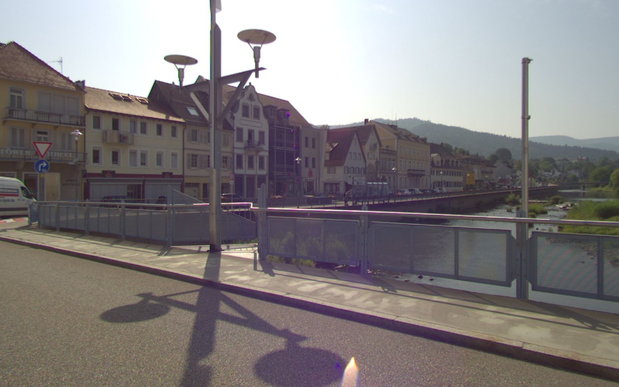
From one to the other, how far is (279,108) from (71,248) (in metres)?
59.4

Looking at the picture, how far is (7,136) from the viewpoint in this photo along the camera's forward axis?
103 feet

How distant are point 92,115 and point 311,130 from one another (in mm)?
36183

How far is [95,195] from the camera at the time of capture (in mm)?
37295

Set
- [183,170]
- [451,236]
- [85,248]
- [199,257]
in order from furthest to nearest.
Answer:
[183,170], [199,257], [85,248], [451,236]

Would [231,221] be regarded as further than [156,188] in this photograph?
No

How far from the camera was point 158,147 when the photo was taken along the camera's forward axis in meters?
43.0

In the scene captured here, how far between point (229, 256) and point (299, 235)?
1945cm

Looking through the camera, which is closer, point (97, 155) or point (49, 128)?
point (49, 128)

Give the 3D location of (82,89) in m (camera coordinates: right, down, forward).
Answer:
(-20.79, -9.26, 36.24)

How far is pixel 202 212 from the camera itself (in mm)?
9907

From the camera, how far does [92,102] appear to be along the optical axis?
38.8 m

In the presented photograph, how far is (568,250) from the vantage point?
4.91m

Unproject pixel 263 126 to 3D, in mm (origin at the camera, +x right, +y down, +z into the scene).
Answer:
(-6488, -9168, 56896)

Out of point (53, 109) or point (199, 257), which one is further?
point (53, 109)

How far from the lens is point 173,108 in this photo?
152 ft

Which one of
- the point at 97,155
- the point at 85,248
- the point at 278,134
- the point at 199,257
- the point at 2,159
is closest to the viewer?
the point at 85,248

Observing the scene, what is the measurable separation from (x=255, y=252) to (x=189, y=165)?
24.6m

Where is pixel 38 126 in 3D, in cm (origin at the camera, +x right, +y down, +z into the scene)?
(-2234, -537, 3270)

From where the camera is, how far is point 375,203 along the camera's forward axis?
161 feet

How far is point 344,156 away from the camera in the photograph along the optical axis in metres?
76.0

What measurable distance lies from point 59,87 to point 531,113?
39.2m

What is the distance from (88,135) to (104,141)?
4.92ft
